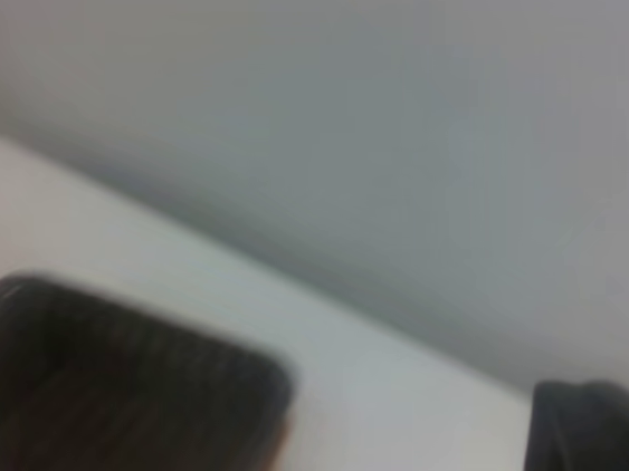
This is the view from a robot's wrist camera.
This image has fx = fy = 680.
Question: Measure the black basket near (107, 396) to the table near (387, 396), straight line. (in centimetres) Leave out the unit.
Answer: 31.0

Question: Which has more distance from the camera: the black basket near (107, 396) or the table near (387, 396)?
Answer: table

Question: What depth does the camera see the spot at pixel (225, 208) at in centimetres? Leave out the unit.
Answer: 98.2

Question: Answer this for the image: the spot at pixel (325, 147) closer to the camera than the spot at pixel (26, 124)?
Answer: Yes

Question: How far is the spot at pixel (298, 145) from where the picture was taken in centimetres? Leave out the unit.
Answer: 86.4

